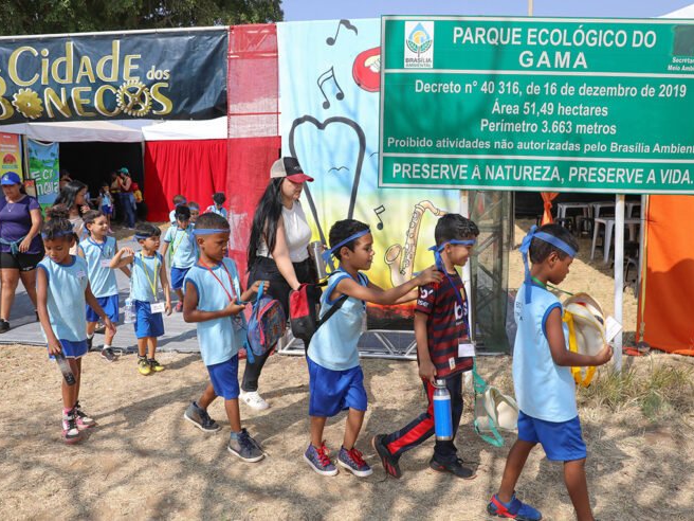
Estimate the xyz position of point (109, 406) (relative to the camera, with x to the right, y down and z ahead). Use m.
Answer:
(-1.96, 1.20, 5.04)

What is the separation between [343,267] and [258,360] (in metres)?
1.66

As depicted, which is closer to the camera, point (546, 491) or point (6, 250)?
point (546, 491)

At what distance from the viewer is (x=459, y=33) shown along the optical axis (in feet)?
15.2

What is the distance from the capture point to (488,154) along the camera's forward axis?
189 inches

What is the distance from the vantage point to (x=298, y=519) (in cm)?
335

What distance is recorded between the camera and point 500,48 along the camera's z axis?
4.67m

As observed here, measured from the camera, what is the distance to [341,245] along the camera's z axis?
3.43m

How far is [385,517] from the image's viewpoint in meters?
3.39

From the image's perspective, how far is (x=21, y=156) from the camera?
14176mm

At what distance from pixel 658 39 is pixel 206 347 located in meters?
4.01

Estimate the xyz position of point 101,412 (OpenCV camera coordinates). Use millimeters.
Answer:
(-1973, 1218, 4905)

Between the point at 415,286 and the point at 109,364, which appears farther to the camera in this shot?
the point at 109,364

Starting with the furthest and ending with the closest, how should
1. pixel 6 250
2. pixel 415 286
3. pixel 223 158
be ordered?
pixel 223 158, pixel 6 250, pixel 415 286

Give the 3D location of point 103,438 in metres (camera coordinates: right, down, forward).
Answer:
(-1.75, 1.28, 4.39)

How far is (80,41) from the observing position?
19.5 ft

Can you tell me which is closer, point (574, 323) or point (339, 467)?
point (574, 323)

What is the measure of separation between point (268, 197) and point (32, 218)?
12.9 feet

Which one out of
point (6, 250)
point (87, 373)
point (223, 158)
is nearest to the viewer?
point (87, 373)

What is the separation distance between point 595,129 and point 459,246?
211cm

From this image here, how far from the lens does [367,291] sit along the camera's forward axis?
3.38 m

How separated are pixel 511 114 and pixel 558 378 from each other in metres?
2.50

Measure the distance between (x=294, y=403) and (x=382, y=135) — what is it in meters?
2.30
